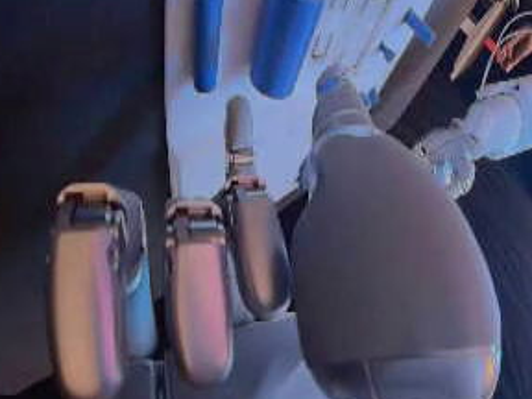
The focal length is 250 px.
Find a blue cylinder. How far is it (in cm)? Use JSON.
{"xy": [292, 6], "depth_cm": 12.2}
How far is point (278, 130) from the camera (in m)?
0.267
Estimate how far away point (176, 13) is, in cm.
10.7
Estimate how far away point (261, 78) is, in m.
0.157
